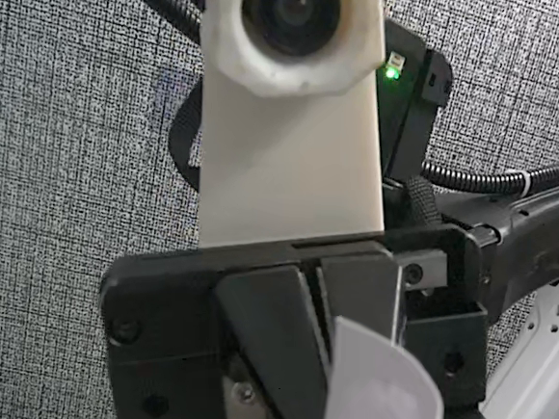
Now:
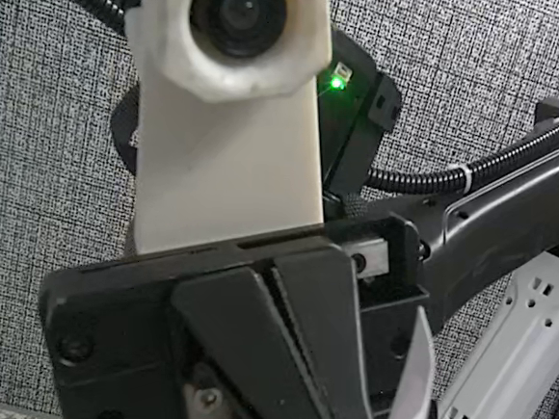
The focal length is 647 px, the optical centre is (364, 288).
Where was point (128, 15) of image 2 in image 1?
moved
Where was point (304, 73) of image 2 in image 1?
moved
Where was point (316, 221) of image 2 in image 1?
moved
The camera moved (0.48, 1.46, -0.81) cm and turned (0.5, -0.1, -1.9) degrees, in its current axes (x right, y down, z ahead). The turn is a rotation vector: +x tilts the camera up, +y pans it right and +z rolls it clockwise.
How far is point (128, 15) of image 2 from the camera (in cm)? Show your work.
In image 1: it moved, so can't triangulate
Depth by eye ≈ 13.2 cm
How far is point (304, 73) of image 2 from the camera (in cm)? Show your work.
In image 1: it moved, so can't triangulate
Depth by eye ≈ 13.5 cm
